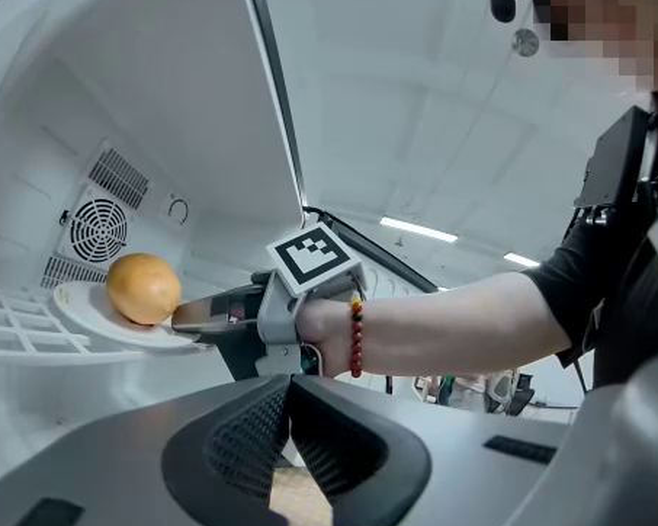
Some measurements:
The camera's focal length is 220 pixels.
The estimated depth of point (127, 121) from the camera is 169 mm.
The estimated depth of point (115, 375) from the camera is 231 mm.
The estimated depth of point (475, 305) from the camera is 184 mm.
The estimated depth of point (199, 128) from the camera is 192 mm.
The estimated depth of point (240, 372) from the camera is 199 mm.
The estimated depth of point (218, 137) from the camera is 205 mm.
